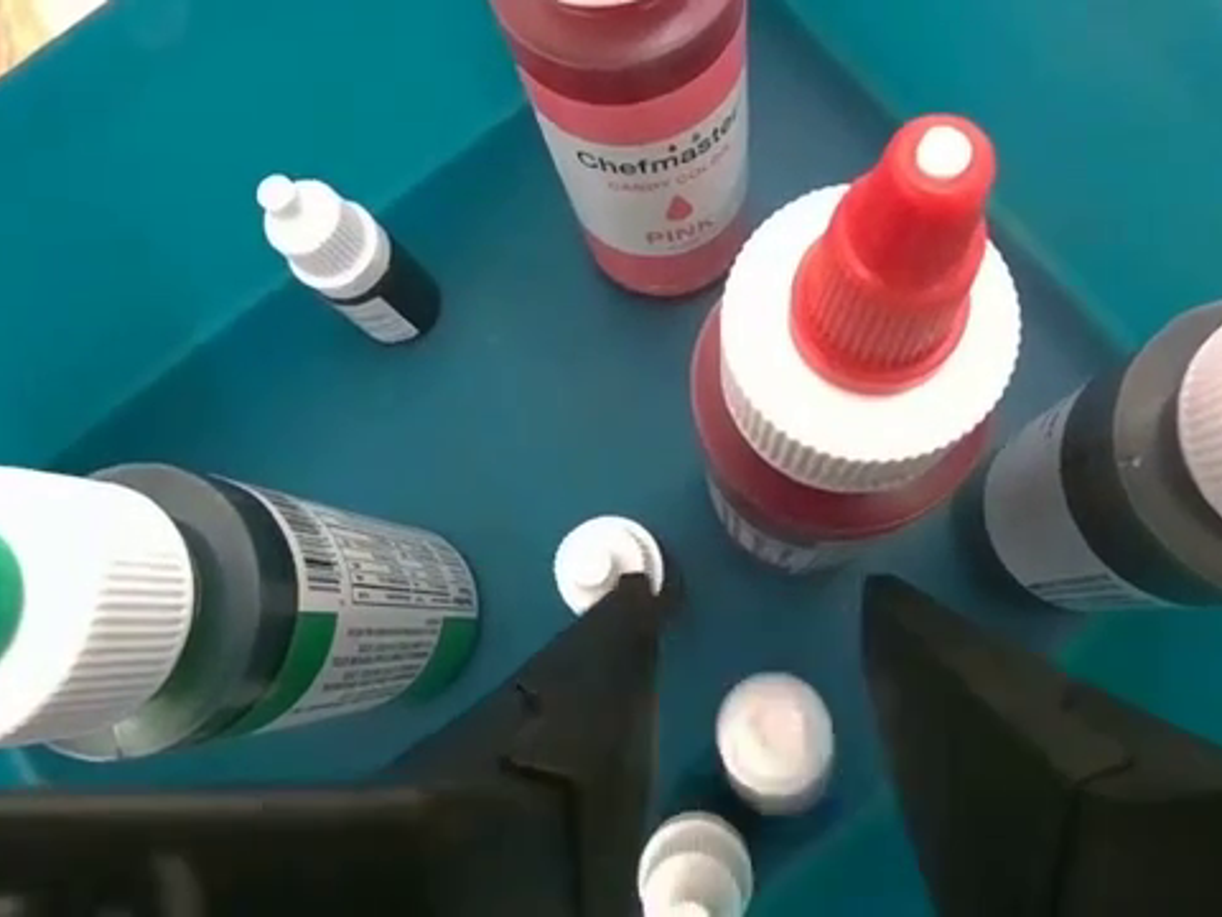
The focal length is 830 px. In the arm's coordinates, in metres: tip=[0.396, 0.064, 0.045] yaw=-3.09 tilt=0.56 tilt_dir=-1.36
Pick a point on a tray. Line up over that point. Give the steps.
Tray: pixel (148, 334)
Spot straight below the gripper: (763, 612)
Offset right in the picture ≈ -0.128 m
Offset up in the picture ≈ 0.058 m
Picture right, in the arm's axes = (cos(yaw), sin(yaw)) = (cos(-3.09), sin(-3.09)) = (-0.999, -0.052)
Picture up, in the arm's axes = (-sin(yaw), cos(yaw)) = (0.052, -0.999)
Move = offset right * picture right + offset up * picture up = -0.128 * (-0.999, -0.052) + 0.058 * (0.052, -0.999) = (0.131, -0.051) m
New position = tip + move = (0.396, 0.064) + (0.131, -0.051) = (0.527, 0.013) m
Distance to move = sqrt(0.131^2 + (-0.051)^2) = 0.141 m
Lined up before moving (within 0.02 m)? 0.141 >= 0.02, so no
